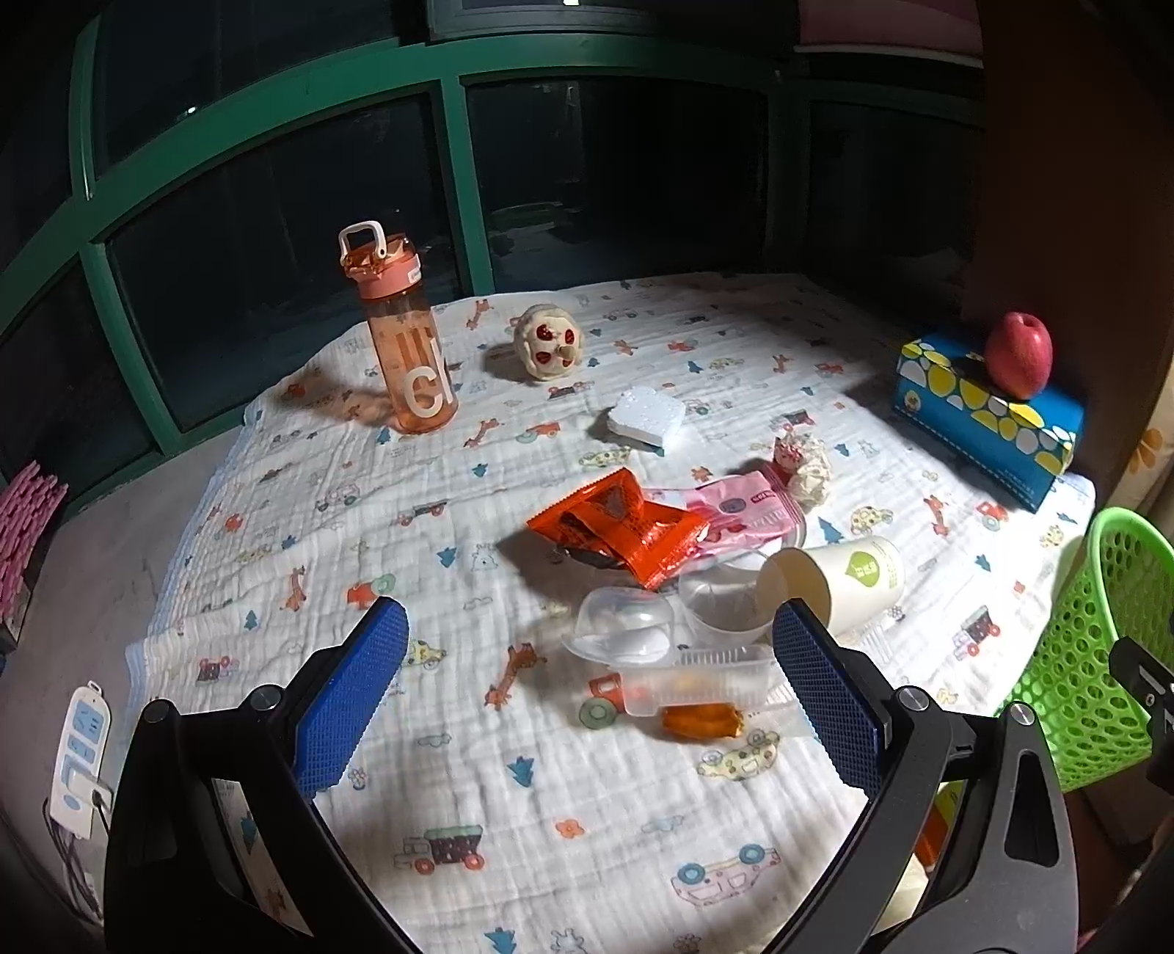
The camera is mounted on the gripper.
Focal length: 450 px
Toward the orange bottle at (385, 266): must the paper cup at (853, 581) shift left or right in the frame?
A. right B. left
B
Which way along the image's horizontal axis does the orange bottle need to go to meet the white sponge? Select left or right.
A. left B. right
B
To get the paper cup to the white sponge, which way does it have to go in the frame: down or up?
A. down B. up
B
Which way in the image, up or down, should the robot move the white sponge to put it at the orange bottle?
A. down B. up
B
